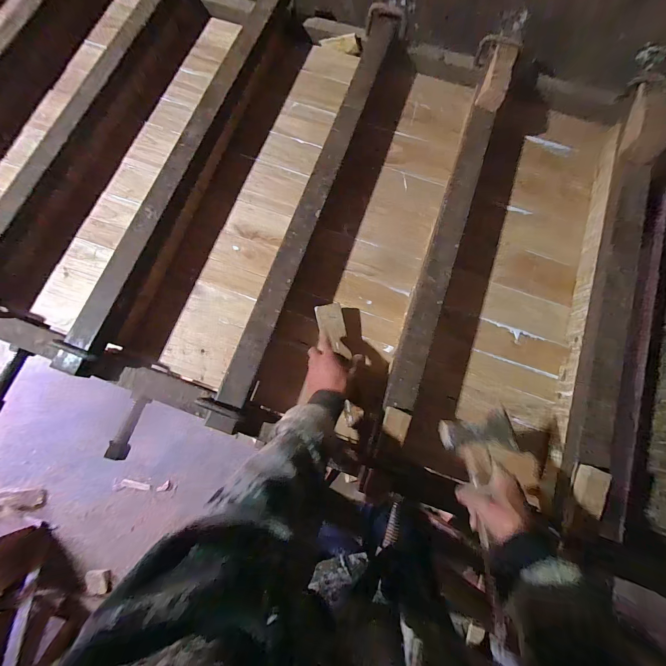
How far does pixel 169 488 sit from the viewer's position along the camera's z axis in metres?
1.348

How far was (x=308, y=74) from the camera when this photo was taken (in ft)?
2.802

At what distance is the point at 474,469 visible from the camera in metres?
0.469

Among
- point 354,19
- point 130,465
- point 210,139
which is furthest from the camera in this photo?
point 130,465

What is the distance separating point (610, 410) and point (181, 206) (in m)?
0.997

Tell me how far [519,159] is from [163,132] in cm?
95.8

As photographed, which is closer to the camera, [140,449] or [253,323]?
[253,323]

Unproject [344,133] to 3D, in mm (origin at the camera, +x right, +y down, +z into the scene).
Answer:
(28, -475, 720)

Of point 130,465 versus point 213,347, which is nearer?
point 213,347

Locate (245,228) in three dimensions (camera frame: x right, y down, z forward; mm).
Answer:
(-218, -259, 749)

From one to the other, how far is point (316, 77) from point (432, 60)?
1.061ft

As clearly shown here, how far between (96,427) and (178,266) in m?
1.140

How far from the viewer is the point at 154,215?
66.9cm

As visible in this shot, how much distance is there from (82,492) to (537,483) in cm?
173.2

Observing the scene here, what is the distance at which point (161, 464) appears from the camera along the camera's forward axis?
4.452 feet

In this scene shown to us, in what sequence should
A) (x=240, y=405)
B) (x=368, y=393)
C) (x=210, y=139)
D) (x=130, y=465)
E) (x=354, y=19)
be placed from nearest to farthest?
(x=240, y=405) → (x=368, y=393) → (x=210, y=139) → (x=354, y=19) → (x=130, y=465)

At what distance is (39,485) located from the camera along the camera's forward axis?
56.06 inches

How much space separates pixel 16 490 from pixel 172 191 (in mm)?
1652

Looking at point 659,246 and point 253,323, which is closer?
point 253,323

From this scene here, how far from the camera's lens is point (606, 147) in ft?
2.546

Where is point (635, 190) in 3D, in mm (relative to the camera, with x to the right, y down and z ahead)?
(658, -311, 656)

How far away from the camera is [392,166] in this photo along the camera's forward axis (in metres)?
0.785

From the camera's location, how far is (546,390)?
0.673 meters
